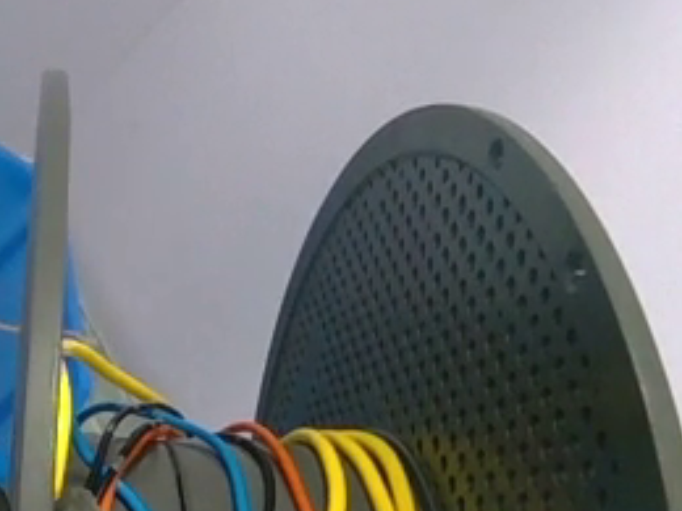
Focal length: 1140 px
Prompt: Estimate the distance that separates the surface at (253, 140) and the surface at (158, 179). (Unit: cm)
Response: Approximately 9.7 cm.

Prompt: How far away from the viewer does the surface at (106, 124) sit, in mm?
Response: Approximately 1013 mm.

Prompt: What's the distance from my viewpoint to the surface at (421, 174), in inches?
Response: Approximately 7.7 in.

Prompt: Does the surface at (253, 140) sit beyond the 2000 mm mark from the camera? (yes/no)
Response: No.

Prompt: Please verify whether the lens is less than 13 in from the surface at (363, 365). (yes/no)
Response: Yes.

